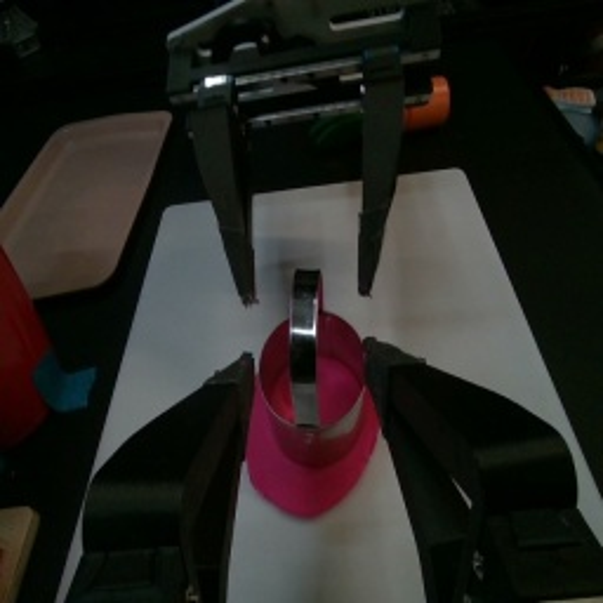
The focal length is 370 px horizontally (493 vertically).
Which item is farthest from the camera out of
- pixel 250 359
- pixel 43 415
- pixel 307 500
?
pixel 43 415

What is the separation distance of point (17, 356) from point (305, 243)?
19.4cm

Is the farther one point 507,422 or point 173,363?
point 173,363

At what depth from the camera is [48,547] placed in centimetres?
19.3

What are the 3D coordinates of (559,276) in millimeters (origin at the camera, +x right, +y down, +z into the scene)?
(176, -15, 250)

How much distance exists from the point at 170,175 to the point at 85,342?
0.519 feet

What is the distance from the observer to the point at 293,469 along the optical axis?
187 mm

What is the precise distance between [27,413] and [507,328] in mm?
301

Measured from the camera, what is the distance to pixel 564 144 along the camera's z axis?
0.33 metres

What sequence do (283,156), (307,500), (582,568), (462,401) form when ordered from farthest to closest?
(283,156), (307,500), (462,401), (582,568)

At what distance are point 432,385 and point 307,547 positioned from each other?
110mm

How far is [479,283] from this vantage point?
0.834ft

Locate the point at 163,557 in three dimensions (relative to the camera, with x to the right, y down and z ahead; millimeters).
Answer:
(-26, 35, 69)

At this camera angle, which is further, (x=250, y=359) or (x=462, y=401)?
(x=250, y=359)

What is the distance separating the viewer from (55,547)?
0.19m

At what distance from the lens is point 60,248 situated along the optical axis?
1.064ft

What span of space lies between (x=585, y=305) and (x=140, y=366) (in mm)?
296

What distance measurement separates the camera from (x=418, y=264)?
26.9cm

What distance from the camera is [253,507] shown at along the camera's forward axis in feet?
0.62

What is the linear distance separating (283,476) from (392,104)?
145 mm

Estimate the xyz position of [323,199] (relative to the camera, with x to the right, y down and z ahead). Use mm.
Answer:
(17, -70, 319)

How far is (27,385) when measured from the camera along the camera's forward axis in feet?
0.71

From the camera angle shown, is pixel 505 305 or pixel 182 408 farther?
pixel 505 305
